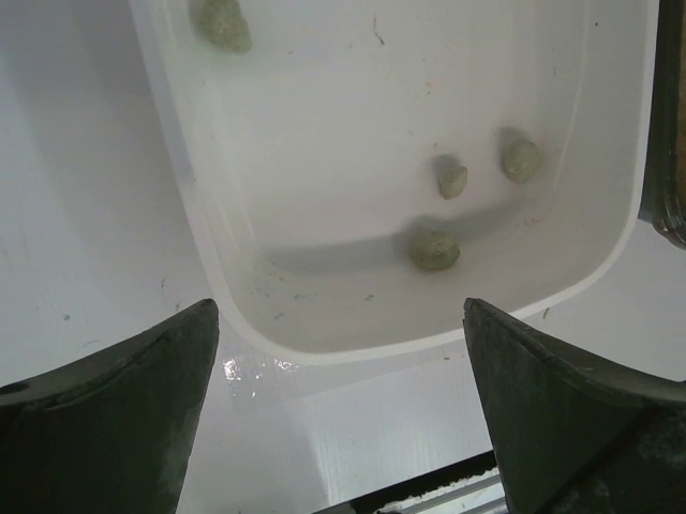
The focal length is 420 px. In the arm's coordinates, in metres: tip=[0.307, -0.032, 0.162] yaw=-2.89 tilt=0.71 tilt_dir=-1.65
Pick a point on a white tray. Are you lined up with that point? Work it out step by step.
White tray: at (306, 139)
Spot straight below the gripper: (285, 240)
Error right in the image ≈ 0.016 m
Error up in the image ≈ 0.068 m
Image right, in the arm's axes = (cos(yaw), sin(yaw)) = (cos(-2.89), sin(-2.89)) = (-0.969, -0.249)
Image up, in the arm's axes = (-sin(yaw), cos(yaw)) = (0.249, -0.969)
Move = error right · image right + error up · image up = 0.016 · (-0.969, -0.249) + 0.068 · (0.249, -0.969) = (0.001, -0.070) m
Target = tip + move = (0.307, -0.032) + (0.001, -0.070) = (0.308, -0.102) m
Length of the move = √(0.001² + (-0.070)²) = 0.070 m
Lined up (within 0.02 m)? 0.070 ≥ 0.02, so no
